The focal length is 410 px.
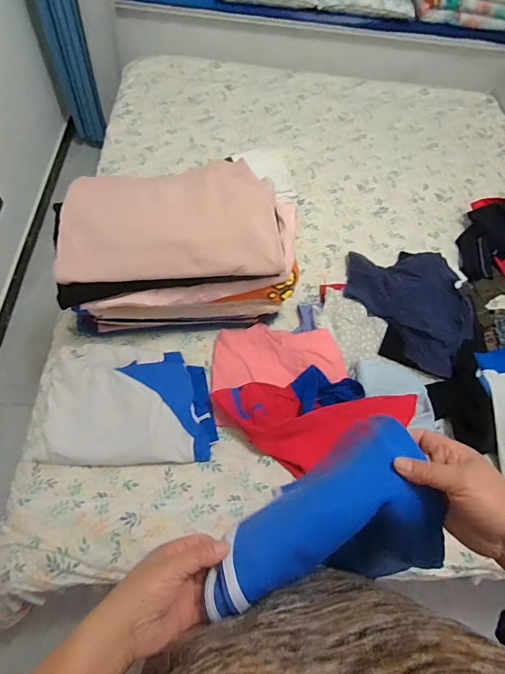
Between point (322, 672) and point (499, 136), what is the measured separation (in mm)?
2006

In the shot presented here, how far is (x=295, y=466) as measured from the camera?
0.94m

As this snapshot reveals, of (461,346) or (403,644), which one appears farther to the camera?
(461,346)

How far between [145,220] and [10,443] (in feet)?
4.16

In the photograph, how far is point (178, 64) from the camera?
1.63 metres

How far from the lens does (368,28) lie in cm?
181.2

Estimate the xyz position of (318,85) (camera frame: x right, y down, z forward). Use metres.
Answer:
(0.266, -1.013, 1.664)

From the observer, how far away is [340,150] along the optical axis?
1.52 metres

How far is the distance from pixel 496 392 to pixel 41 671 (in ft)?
3.40

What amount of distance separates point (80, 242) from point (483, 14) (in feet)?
6.53

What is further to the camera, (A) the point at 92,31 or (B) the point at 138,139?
(A) the point at 92,31

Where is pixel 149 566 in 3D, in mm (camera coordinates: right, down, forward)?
(-96, 214, 385)

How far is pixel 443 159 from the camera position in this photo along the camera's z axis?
5.113 feet

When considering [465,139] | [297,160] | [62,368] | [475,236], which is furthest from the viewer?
[465,139]

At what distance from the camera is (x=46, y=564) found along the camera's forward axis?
857 mm

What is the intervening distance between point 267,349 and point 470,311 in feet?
1.89

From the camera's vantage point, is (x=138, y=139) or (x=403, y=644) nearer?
(x=403, y=644)

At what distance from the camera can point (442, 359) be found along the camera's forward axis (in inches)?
42.27

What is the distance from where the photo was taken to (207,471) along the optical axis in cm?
95.1

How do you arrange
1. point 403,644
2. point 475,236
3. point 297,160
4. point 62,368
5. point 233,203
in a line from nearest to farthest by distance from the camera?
point 403,644 → point 233,203 → point 62,368 → point 475,236 → point 297,160

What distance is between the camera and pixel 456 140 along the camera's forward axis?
5.333ft

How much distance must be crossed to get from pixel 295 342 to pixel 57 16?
1635mm

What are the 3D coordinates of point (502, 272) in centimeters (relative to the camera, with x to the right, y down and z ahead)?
(78.7, -20.3, 130.1)
